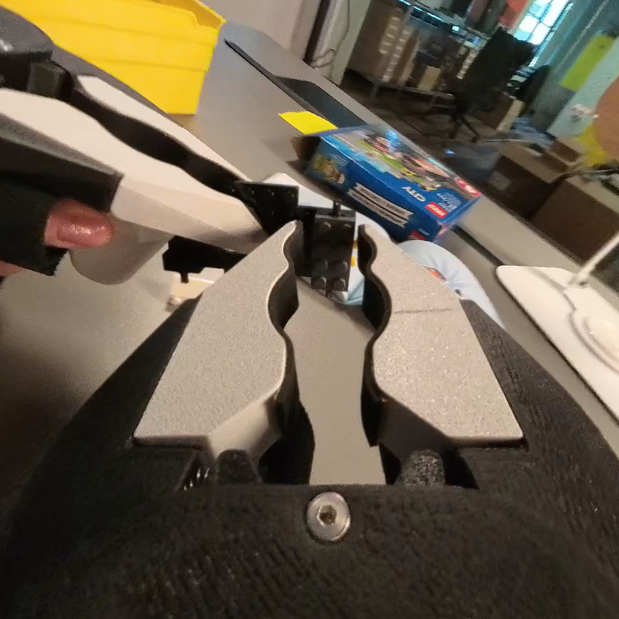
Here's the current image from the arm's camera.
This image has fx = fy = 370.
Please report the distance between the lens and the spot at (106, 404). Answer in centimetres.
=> 7.5 cm
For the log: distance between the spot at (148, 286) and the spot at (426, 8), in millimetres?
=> 3923 mm
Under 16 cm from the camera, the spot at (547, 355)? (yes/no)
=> No
